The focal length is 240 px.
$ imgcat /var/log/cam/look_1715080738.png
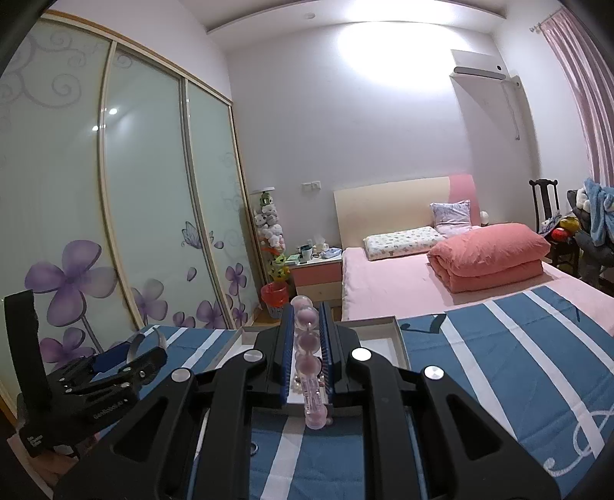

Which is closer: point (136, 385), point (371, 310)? Point (136, 385)
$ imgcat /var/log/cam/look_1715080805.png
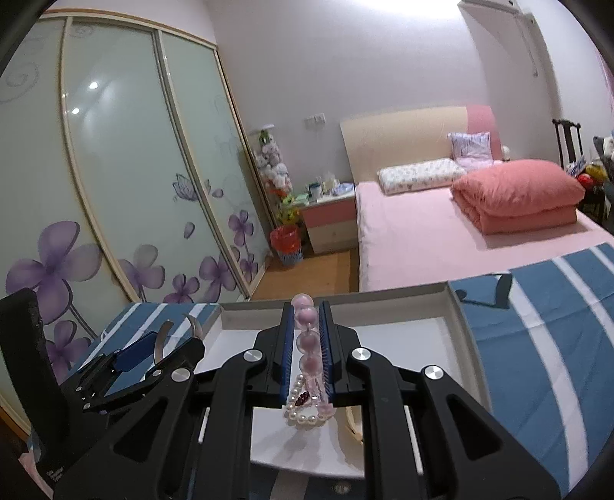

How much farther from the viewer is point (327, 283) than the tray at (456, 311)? Approximately 1.46 meters
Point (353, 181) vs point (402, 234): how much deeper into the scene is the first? Approximately 0.97 meters
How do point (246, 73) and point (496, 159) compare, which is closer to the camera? Point (496, 159)
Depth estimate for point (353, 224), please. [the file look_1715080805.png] Approximately 1.88 meters
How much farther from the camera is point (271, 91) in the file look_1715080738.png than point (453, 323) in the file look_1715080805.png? 1.91 meters
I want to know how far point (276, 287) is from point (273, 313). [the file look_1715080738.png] Approximately 0.25 meters
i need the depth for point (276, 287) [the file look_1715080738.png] Approximately 2.21 meters
